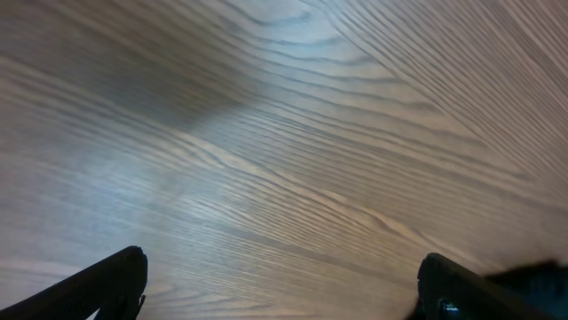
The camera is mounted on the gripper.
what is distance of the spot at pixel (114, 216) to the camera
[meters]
approx. 0.242 meters
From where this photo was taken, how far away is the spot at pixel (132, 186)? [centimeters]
approx. 23.3 centimeters
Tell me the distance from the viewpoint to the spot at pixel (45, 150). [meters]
approx. 0.205 meters
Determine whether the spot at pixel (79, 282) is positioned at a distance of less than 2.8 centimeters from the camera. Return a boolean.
false
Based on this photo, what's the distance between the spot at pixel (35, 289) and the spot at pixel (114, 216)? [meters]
approx. 0.108 meters
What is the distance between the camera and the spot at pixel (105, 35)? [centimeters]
approx. 18.1 centimeters
